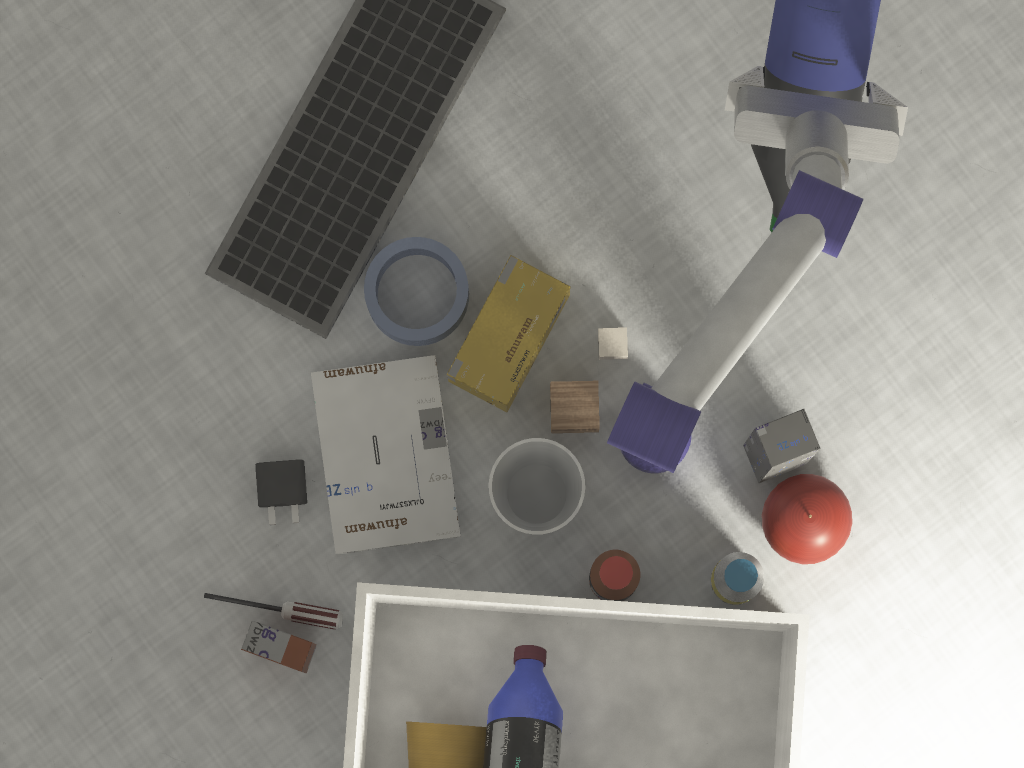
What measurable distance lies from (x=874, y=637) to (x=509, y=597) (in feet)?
1.334

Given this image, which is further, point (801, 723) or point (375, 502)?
point (375, 502)

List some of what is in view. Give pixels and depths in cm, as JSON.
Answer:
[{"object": "bottle", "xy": [737, 578], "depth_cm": 350.1}, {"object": "block", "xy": [612, 343], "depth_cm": 360.9}]

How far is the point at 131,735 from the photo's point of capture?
11.824ft

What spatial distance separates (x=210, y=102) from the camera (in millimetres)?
3660

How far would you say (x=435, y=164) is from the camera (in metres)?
3.653

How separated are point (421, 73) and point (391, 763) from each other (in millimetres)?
651

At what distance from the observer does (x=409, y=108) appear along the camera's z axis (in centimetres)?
364.1

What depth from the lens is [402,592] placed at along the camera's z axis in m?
3.395

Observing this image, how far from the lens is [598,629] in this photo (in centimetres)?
360.8

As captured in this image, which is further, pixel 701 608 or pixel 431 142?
pixel 431 142

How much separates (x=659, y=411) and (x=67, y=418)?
2.930 feet

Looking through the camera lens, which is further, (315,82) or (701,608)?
(315,82)

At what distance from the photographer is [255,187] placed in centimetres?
363.8

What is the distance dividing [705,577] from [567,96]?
0.475 metres

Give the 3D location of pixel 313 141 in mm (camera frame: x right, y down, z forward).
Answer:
(-188, -229, 3639)

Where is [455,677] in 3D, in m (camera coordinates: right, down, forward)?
(-0.053, 0.275, 3.604)

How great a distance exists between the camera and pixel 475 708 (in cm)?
360.2
